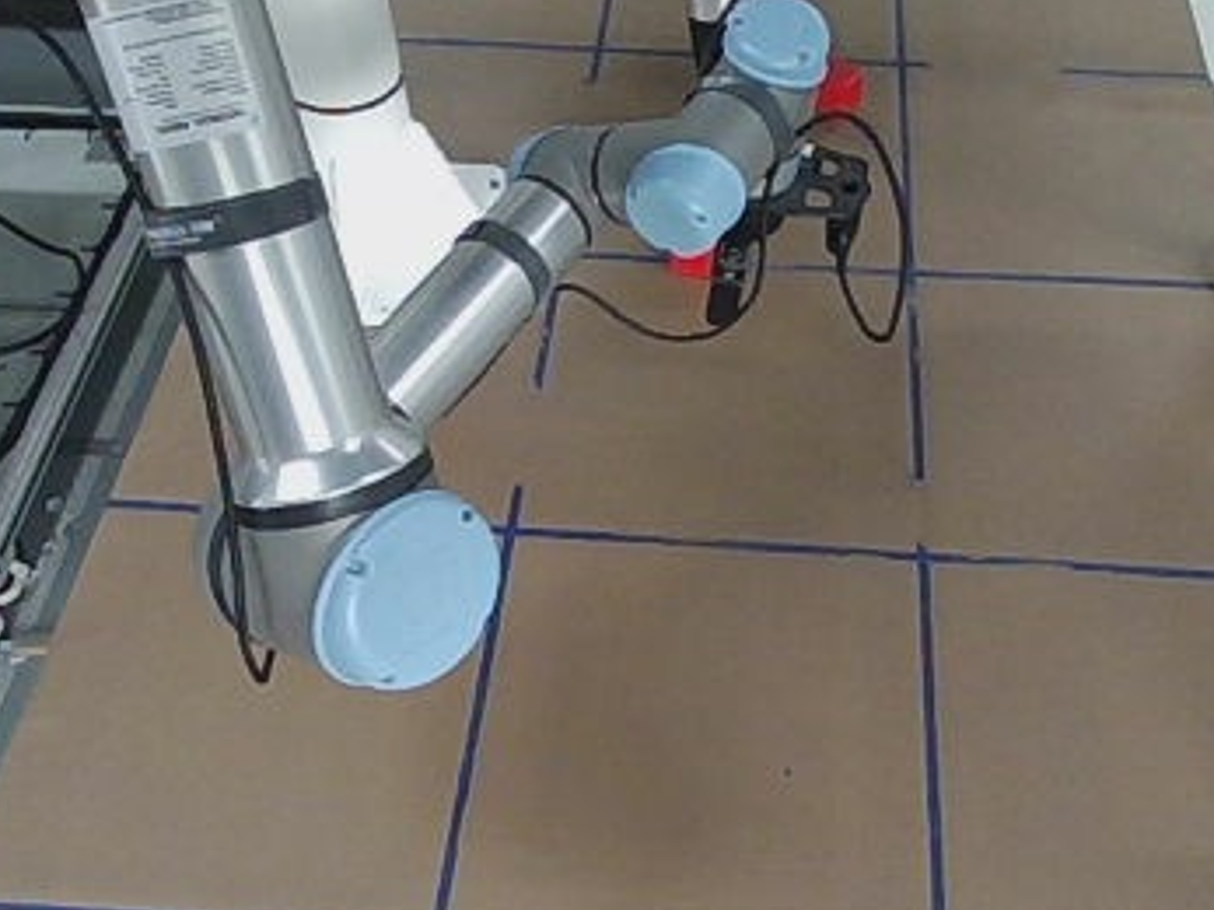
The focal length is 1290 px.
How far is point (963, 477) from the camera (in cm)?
129.9
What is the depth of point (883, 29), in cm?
174.5
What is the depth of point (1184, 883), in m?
1.05
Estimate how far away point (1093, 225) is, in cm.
151.9
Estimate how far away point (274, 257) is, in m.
0.65
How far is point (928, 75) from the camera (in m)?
1.69
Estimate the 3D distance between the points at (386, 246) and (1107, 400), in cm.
76.0
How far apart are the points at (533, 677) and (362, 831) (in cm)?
19.9
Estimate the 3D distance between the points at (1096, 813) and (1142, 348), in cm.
56.6
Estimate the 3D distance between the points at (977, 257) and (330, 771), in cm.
91.5
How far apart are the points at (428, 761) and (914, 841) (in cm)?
41.9
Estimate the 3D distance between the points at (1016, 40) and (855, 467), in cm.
79.4
